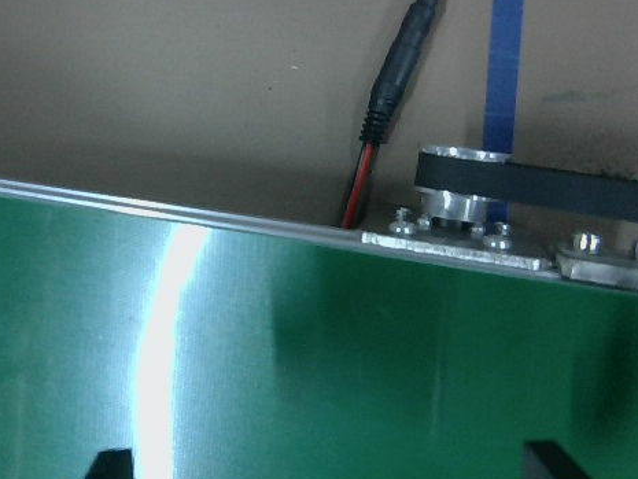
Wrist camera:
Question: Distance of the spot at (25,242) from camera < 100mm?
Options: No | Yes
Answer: No

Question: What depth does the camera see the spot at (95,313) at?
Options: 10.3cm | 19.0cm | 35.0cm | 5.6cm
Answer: 19.0cm

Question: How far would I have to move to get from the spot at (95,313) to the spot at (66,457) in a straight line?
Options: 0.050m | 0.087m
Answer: 0.050m

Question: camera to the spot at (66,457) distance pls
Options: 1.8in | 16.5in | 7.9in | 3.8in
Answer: 7.9in

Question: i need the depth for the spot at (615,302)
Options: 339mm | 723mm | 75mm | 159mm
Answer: 159mm

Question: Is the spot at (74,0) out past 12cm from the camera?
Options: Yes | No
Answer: Yes

